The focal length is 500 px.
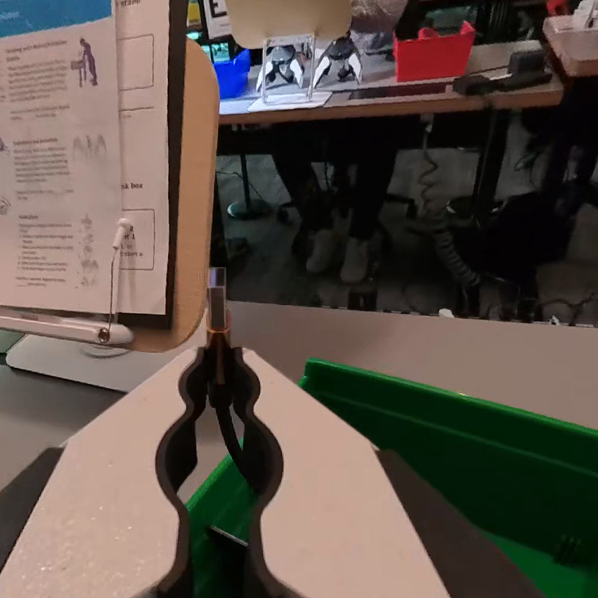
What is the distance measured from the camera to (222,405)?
133 millimetres

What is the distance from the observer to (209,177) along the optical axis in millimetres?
392

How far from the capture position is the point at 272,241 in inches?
101.32

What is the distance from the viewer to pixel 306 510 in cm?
7.7

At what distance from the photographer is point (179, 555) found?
0.216 feet

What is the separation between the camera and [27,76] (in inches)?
16.65

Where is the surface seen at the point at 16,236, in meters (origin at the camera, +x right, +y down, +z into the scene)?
(-0.251, -0.052, 0.431)

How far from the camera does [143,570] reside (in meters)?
0.06

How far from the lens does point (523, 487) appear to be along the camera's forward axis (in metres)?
0.32

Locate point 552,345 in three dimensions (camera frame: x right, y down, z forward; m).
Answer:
(0.242, 0.055, 0.542)

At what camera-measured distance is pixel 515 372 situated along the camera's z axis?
0.51 metres
